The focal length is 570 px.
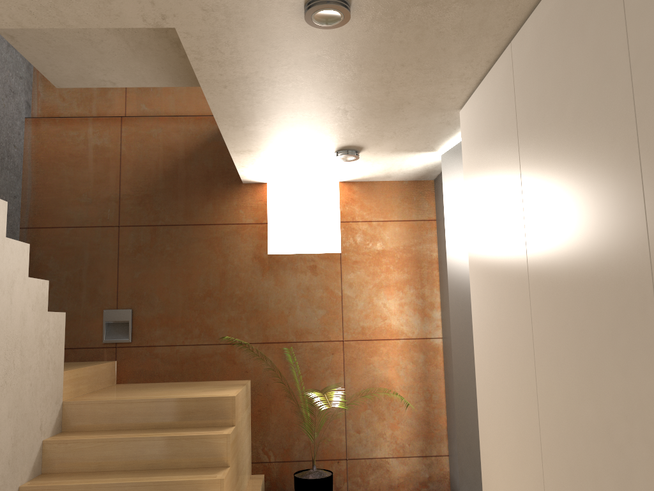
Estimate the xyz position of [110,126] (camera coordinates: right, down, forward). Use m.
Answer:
(-1.81, -0.99, 4.73)

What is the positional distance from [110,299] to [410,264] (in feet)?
8.00

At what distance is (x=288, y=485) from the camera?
14.4ft

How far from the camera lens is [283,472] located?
4.41 metres

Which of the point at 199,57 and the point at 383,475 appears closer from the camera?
the point at 199,57

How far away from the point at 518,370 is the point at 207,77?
1.93 meters

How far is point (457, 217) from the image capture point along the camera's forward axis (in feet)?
12.1

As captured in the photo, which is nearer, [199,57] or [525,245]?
[525,245]

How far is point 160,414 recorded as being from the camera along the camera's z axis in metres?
3.47

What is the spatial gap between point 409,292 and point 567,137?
112 inches

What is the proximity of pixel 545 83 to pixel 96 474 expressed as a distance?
2966 millimetres

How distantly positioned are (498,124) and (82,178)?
3.49 meters

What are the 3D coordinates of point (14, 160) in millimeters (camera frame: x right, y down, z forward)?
(-2497, -681, 4523)

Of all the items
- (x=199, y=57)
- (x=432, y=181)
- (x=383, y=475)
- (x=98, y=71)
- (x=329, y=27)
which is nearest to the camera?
(x=329, y=27)

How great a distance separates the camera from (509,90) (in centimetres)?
242

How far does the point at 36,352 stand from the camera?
3.14m

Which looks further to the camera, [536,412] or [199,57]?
[199,57]

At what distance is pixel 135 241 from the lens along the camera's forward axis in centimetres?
461

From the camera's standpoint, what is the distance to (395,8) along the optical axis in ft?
7.02

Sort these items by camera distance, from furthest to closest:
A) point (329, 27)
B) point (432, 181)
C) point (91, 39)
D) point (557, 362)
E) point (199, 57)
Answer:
point (432, 181) → point (91, 39) → point (199, 57) → point (329, 27) → point (557, 362)

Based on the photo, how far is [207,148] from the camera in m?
4.74

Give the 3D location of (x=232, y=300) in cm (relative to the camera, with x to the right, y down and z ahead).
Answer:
(-77, 45, 457)

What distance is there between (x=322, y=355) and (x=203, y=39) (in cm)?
285
